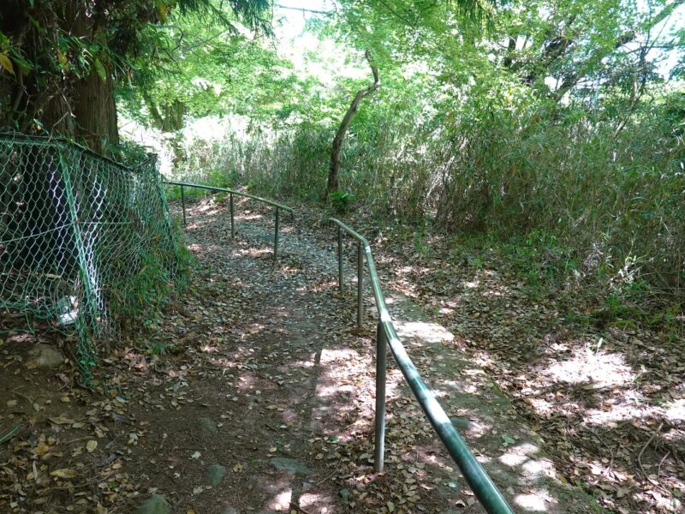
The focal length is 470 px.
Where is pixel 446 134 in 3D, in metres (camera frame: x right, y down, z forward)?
(1.98, -2.34, 8.89)

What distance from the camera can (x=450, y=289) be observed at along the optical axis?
6530 mm

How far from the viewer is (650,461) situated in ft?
10.9

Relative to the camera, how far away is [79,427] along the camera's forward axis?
3.01m

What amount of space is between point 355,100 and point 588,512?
9.58 metres

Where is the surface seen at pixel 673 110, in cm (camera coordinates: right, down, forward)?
(552, -245, 773)

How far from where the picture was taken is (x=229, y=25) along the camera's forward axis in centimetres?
638

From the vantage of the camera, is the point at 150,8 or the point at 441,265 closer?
the point at 150,8

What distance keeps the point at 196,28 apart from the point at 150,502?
1112cm

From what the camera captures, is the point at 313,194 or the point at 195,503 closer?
the point at 195,503

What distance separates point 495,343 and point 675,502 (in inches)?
89.0

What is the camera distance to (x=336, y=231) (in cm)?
973

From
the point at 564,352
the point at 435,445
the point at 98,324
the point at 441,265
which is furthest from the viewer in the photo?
the point at 441,265

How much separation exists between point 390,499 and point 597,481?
1.57 m

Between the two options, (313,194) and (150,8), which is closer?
(150,8)

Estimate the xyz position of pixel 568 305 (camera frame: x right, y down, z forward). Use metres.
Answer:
(2.60, 0.55, 5.33)

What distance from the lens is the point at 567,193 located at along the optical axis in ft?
22.8

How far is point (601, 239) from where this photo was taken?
6.04 metres

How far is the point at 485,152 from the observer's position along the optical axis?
8123 mm

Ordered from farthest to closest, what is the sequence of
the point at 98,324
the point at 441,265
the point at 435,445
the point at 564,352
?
the point at 441,265 → the point at 564,352 → the point at 98,324 → the point at 435,445

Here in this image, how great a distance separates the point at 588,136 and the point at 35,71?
24.6ft

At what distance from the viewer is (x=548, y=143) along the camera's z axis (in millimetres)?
7554

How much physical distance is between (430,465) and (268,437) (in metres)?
1.11
